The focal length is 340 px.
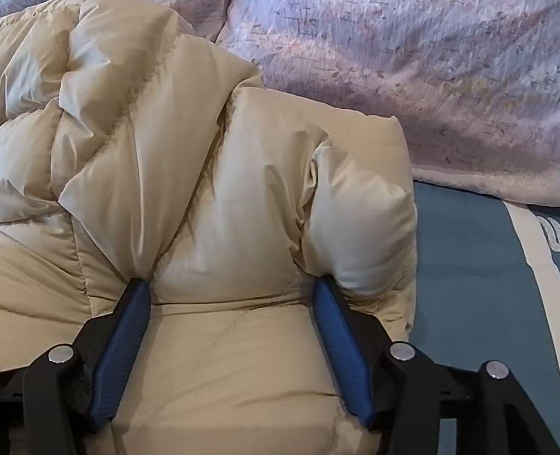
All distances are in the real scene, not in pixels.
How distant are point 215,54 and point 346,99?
117 mm

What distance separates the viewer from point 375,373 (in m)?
0.08

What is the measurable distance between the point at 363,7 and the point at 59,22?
0.546ft

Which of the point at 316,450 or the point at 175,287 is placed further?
the point at 175,287

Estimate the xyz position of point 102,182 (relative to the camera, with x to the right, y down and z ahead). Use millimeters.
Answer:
(-53, -13, 93)

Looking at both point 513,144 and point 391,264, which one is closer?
point 391,264

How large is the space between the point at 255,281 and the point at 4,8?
286 mm

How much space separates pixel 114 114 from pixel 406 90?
0.566ft

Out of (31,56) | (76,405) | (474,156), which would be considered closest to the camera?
(76,405)

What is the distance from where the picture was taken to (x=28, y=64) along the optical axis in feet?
0.29

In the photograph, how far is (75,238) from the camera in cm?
10.0

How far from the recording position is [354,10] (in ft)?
0.58

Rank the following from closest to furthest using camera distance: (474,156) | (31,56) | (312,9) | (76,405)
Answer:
(76,405) → (31,56) → (312,9) → (474,156)

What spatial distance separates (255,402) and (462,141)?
20.6 cm

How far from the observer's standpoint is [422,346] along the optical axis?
14.7cm

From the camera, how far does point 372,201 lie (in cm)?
9.2

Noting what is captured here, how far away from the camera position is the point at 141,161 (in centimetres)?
9.4

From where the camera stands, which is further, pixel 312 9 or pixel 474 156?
pixel 474 156

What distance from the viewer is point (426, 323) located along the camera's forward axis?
0.16 metres

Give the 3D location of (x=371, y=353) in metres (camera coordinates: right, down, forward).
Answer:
(0.024, 0.032, 0.081)

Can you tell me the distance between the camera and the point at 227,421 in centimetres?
7.7

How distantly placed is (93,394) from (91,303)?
0.05m

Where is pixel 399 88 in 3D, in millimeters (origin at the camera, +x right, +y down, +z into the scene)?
(77, -84, 194)
